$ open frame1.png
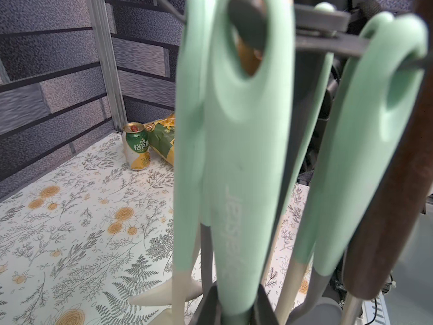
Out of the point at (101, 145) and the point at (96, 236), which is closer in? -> point at (96, 236)
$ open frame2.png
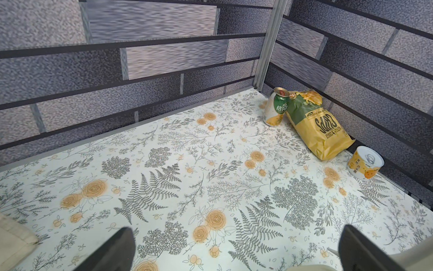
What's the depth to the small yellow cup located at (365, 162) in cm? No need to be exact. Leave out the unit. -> 56
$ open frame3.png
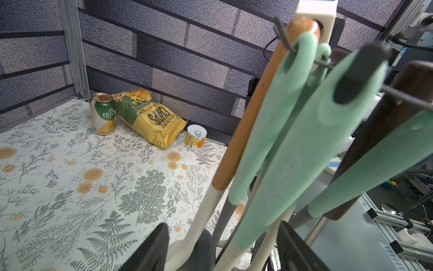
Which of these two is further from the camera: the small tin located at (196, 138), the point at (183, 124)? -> point at (183, 124)
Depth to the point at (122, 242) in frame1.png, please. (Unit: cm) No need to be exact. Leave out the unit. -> 47
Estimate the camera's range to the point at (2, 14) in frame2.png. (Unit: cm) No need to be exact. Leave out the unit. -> 36
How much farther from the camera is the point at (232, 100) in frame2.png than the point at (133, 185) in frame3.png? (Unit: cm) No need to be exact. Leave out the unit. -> 35
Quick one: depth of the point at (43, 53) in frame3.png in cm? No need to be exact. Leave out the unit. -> 55
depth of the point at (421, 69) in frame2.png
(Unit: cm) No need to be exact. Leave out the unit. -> 52
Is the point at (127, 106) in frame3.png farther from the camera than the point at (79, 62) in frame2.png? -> yes
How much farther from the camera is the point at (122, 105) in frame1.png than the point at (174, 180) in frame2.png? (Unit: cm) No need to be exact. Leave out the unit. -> 36
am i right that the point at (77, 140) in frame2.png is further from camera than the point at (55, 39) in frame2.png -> yes
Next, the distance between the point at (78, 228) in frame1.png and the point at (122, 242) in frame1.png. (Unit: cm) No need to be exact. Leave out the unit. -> 11
